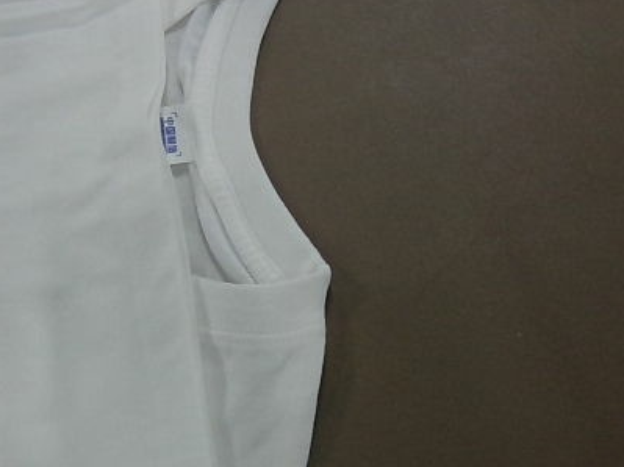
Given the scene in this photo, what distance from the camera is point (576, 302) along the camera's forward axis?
27.7cm

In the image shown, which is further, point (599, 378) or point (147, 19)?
point (147, 19)

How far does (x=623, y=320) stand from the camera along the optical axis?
0.894 ft

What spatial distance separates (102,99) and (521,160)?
19.1cm

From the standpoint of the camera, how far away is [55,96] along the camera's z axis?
34.2 cm

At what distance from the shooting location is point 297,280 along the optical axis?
29.0cm

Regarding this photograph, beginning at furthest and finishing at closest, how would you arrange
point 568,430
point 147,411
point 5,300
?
1. point 5,300
2. point 147,411
3. point 568,430

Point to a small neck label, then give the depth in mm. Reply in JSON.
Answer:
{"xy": [171, 135], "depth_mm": 327}

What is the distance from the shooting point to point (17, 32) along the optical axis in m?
0.360

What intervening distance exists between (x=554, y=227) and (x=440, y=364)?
7.1 centimetres

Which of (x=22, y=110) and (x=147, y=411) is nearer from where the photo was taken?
(x=147, y=411)

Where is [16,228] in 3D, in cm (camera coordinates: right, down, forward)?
(-13.2, -0.2, 31.8)

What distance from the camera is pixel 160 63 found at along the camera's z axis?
0.340 m

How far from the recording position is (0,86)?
0.349 m

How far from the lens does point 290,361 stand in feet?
0.923

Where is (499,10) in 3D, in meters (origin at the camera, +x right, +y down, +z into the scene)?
(0.084, -0.100, 0.327)

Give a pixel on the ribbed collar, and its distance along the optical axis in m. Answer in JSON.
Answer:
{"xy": [240, 167], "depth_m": 0.317}

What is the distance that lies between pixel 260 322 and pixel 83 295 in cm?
7.8

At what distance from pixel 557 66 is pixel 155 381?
21.4 cm
